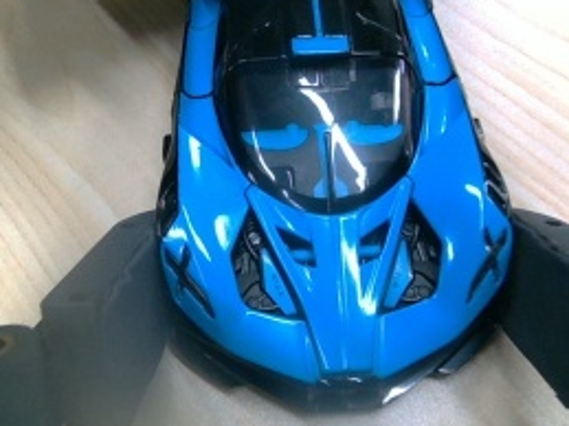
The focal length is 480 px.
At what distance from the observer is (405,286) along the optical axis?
81 mm

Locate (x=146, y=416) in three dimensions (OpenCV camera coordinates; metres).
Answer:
(-0.027, 0.040, 0.094)

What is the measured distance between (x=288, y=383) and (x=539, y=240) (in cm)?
4.8

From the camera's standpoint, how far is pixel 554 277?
0.235 ft

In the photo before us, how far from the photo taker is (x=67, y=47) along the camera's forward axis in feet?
0.487

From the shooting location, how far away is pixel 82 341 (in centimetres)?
6.3

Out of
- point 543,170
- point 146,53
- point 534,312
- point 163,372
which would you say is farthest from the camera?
point 146,53

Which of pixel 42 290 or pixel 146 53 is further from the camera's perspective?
pixel 146 53

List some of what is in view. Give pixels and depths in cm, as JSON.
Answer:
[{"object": "blue toy car", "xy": [326, 170], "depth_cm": 8.1}]

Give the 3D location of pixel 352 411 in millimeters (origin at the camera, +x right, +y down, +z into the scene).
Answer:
(13, 39, 93)

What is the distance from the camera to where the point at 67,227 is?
116mm

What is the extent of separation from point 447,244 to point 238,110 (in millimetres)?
43

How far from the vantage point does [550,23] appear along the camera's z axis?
0.149 m

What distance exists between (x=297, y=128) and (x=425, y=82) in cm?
2.7

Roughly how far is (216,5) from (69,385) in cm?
7.7

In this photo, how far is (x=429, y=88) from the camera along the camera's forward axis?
0.291ft

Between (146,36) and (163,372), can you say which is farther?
(146,36)

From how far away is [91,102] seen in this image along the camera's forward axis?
137mm
